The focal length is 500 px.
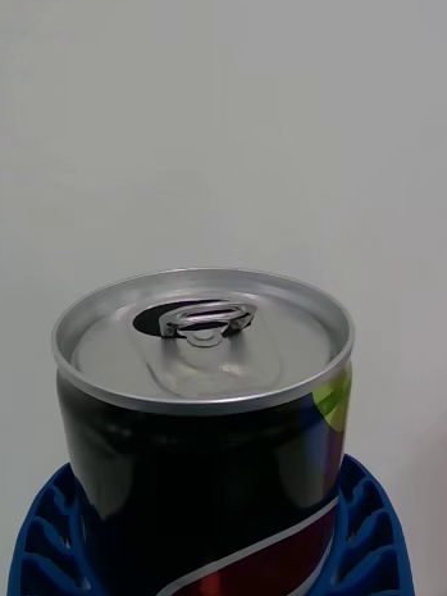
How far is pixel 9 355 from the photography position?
241mm

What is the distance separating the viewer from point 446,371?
0.337 meters

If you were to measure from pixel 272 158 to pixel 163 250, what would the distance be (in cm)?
7.0

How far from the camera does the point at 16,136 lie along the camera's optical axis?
209mm

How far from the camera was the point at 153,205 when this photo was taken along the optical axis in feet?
0.779

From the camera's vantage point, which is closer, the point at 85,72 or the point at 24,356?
the point at 85,72

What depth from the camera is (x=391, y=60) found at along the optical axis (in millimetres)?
251

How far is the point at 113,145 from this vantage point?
223mm

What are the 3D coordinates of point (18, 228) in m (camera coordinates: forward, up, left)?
(0.222, 0.031, 0.092)

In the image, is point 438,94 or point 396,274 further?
point 396,274

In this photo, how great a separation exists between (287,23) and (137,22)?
6.9cm

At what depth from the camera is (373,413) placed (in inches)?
12.96

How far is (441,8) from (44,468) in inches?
12.33

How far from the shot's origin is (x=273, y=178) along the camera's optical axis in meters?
0.252

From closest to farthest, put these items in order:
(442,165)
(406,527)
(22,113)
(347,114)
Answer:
(22,113), (347,114), (442,165), (406,527)

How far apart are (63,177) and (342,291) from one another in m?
0.162

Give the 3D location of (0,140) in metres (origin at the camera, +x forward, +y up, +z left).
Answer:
(0.208, 0.066, 0.094)

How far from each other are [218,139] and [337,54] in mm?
72

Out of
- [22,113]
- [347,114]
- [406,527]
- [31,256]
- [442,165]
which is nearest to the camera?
[22,113]

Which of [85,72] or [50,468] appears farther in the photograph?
[50,468]

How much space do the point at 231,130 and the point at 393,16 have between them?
0.324 feet

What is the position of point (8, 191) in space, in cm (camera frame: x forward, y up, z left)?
(21.6, 4.6, 9.3)

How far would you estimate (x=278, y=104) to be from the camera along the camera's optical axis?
24.0 cm
